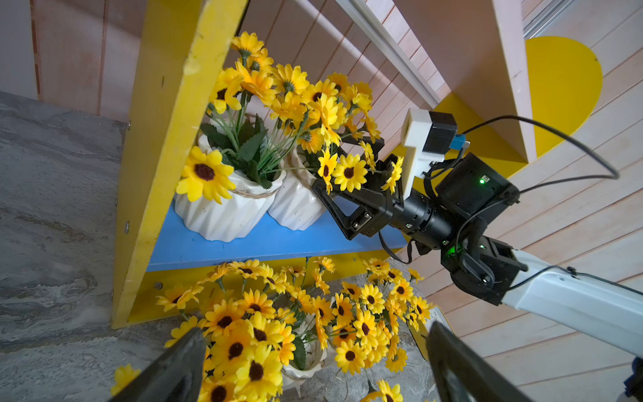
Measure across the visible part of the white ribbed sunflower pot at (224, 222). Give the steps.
Actual size ≈ 9.4 cm
Edges: (185, 225), (278, 188)
Apparent size = √((278 − 185)² + (225 − 188)²) = 100 px
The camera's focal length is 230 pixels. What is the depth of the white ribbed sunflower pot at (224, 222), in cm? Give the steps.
Distance from the camera = focal length × actual size / apparent size = 230 × 9.4 / 100 = 21.6 cm
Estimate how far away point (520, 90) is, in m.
0.19
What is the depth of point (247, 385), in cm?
16.1
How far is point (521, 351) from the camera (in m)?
0.61
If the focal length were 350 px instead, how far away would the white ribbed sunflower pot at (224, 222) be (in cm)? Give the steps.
Distance from the camera = focal length × actual size / apparent size = 350 × 9.4 / 100 = 32.9 cm
